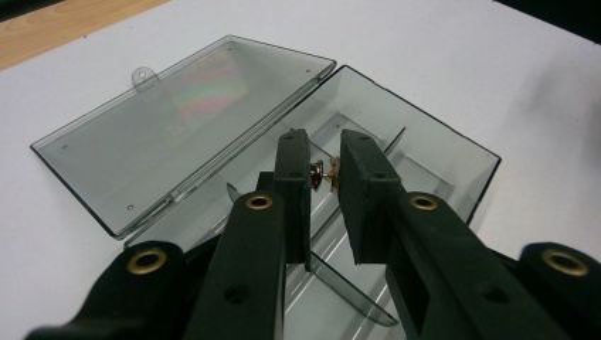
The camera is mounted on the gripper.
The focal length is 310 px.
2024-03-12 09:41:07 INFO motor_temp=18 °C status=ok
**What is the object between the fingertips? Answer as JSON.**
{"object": "small shiny copper-coloured metal piece"}

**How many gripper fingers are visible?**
Two gripper fingers

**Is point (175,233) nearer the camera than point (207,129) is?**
Yes.

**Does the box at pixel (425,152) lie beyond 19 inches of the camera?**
No.

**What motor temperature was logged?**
The logged motor temperature was 18 °C.

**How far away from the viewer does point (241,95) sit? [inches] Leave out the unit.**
10.3

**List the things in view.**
Clear plastic box with lid, dividers, black gripper, small metal piece, white surface

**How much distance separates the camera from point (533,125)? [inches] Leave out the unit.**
11.1

